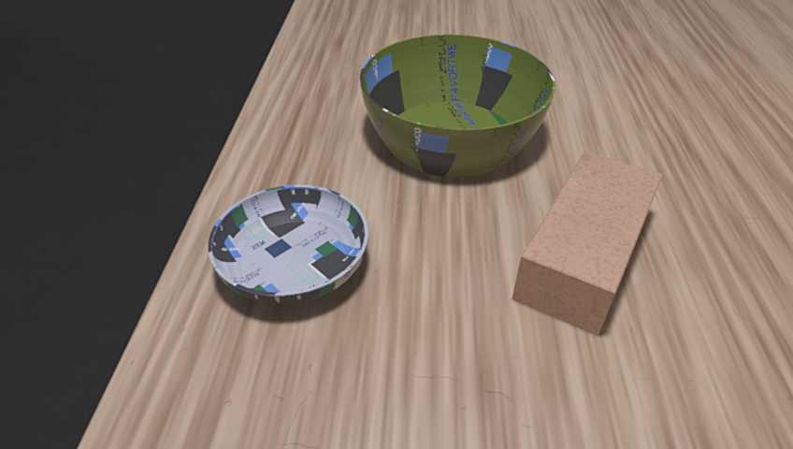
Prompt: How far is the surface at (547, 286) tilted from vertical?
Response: 0°

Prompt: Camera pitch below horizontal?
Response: 43°

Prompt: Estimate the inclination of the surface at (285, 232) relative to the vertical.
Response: 90°

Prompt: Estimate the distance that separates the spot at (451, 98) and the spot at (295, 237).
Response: 0.21 m

